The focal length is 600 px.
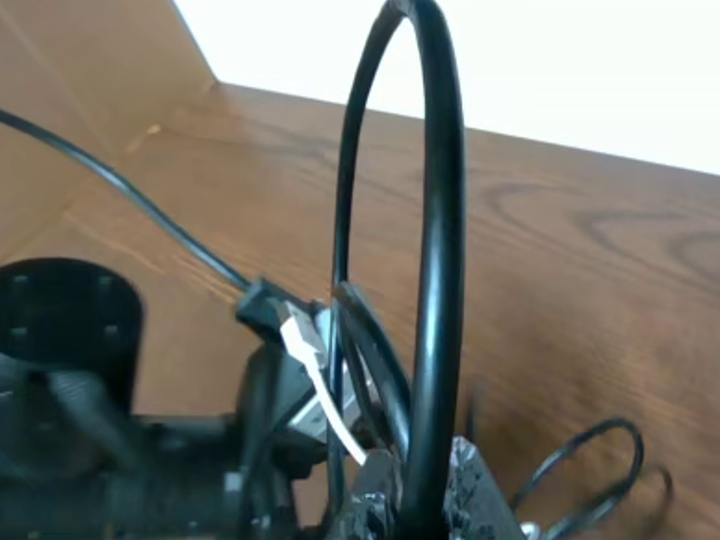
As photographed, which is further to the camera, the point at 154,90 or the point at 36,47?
the point at 154,90

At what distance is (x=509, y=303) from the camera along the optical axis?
0.553 meters

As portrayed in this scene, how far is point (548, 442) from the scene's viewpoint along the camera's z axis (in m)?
0.455

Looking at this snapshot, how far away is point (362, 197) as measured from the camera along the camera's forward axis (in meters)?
0.724

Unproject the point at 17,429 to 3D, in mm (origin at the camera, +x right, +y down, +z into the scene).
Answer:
(-114, 54, 209)

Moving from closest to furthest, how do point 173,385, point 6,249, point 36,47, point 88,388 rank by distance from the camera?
point 88,388 → point 173,385 → point 36,47 → point 6,249

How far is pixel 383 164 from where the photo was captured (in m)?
0.752

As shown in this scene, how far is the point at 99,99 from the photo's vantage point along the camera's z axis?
0.917 metres

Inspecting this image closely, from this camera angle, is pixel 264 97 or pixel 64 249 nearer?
pixel 64 249

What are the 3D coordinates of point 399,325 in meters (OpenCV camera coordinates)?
(0.040, 0.054, 0.579)

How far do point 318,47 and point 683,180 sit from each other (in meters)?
0.493

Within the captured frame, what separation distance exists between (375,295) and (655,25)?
0.355 m

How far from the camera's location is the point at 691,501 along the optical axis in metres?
0.392

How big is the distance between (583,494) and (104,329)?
354 mm

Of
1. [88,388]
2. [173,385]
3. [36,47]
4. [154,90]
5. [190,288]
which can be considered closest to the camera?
[88,388]

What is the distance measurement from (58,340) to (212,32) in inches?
33.45

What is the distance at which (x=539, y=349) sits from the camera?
1.672 ft

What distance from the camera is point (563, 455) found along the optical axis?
0.440 m

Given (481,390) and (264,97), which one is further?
(264,97)

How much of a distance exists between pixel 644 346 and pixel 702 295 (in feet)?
0.230

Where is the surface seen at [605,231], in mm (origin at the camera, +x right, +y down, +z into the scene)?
(240, -38, 568)

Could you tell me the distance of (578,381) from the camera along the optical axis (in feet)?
1.573

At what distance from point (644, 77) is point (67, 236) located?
0.759 m
